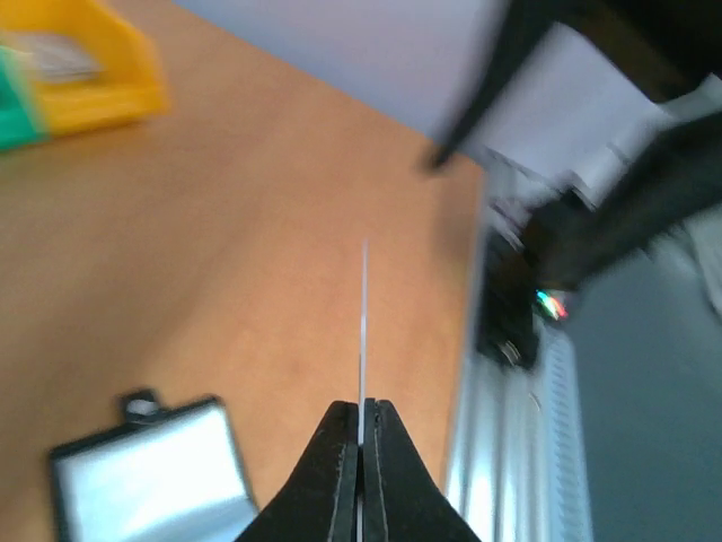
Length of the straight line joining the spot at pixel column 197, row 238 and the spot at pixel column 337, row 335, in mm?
Around 153 millimeters.
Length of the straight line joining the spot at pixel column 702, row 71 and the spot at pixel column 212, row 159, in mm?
Around 429 millimeters.
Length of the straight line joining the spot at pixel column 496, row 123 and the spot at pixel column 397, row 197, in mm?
Around 250 millimeters.
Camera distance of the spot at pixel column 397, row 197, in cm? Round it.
Around 56 centimeters.
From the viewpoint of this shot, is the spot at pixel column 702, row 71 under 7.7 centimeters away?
No.
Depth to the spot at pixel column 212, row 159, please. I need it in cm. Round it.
Around 47 centimeters.
